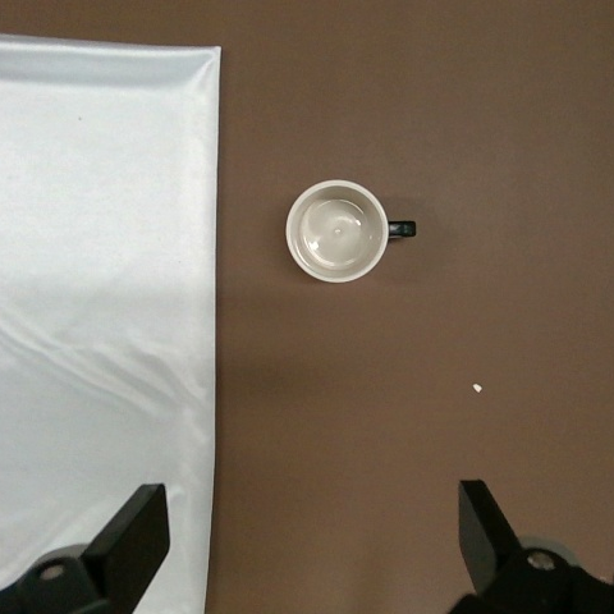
**Question:** Is the cup at (x=339, y=230) less than 20 centimeters from where the fingers end?
**Answer:** No.

